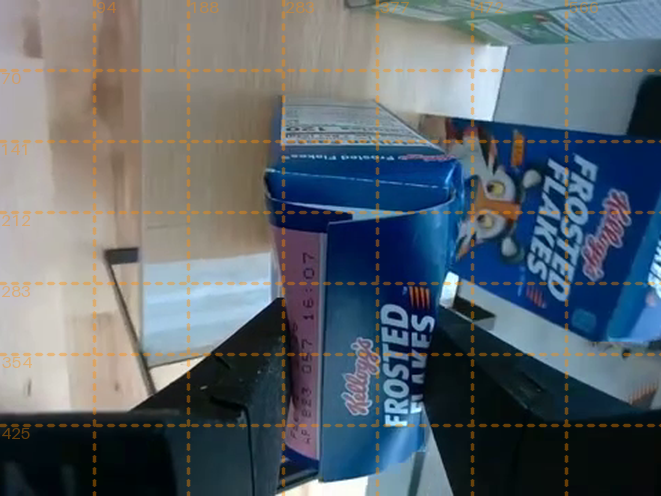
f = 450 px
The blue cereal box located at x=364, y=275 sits 8.2 centimeters from the camera.
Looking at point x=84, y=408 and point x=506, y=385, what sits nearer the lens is point x=506, y=385.
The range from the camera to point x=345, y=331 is 8.5 centimeters.
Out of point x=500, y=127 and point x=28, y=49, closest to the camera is point x=500, y=127.
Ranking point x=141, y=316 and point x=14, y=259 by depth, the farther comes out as point x=14, y=259.
